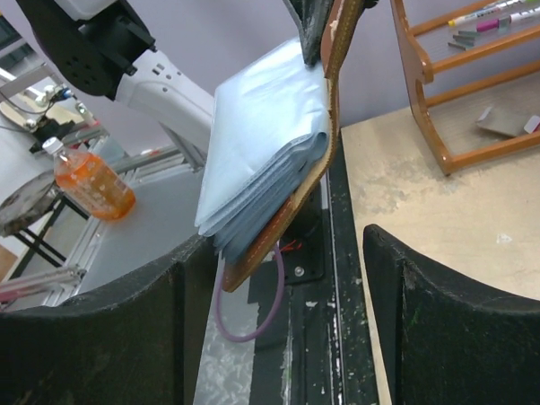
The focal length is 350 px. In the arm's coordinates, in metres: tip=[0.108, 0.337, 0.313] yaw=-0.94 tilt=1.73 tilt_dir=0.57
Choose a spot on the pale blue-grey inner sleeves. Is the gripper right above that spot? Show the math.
Pale blue-grey inner sleeves: at (259, 145)
Going straight down, the gripper lands at: (289, 231)
Offset right in the picture ≈ 0.005 m, ignoring height (the point only appears left of the landing spot because of the viewpoint)
Offset up in the picture ≈ 0.002 m
Picture right, in the arm's axes = (cos(yaw), sin(yaw)) = (cos(-0.94), sin(-0.94)) = (0.590, -0.808)
Picture up, in the arm's axes = (-sin(yaw), cos(yaw)) = (0.808, 0.590)
Move = offset right × picture right + offset up × picture up = 0.005 × (0.590, -0.808) + 0.002 × (0.808, 0.590) = (0.005, -0.003) m
Goal = tip + move = (0.108, 0.337) + (0.005, -0.003) = (0.113, 0.334) m
Length of the move = √(0.005² + (-0.003)²) = 0.006 m
Lined up (within 0.02 m)? 0.006 < 0.02, so yes
